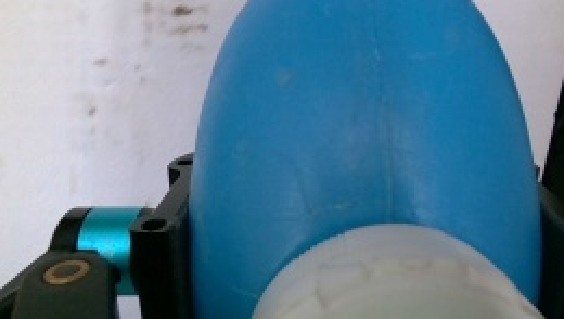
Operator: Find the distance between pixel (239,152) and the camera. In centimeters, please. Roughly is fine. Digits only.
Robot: 8
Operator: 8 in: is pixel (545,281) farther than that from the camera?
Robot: No
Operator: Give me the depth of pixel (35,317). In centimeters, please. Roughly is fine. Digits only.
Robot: 6
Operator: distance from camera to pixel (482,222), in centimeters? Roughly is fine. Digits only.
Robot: 8
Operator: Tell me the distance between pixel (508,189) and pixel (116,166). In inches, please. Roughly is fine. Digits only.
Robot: 11
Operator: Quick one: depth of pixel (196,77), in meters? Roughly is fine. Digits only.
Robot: 0.30
